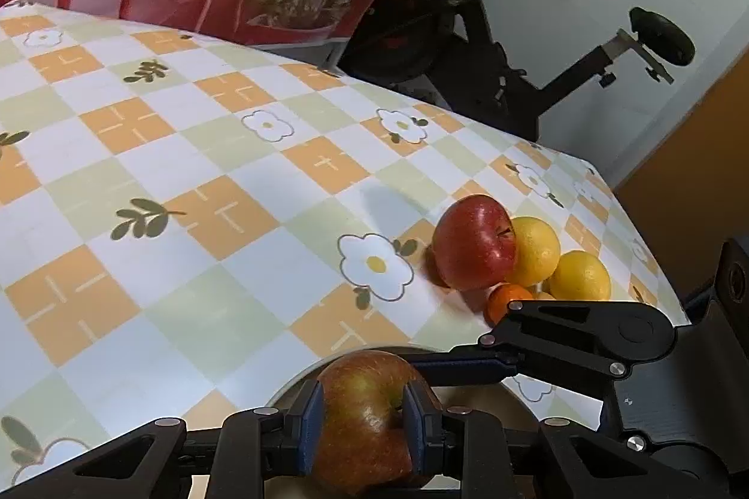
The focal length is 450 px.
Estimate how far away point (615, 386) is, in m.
0.160
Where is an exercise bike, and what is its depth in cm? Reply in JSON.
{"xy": [404, 39], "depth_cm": 122.9}
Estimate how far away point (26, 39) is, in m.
0.275
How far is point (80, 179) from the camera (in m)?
0.230
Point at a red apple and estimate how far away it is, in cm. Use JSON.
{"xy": [474, 239], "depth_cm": 27.9}
